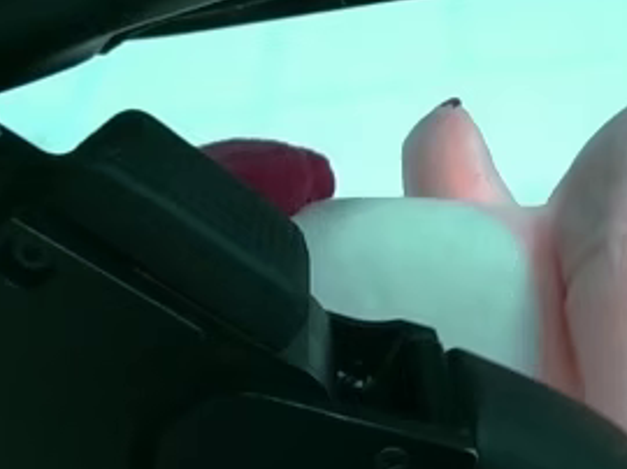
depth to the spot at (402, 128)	37.2 cm
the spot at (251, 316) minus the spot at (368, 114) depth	-29.8 cm
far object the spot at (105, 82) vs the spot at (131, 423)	the spot at (105, 82)
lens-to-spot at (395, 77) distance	40.5 cm
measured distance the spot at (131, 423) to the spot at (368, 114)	30.9 cm
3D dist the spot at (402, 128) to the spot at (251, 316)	29.2 cm
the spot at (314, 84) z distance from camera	41.3 cm
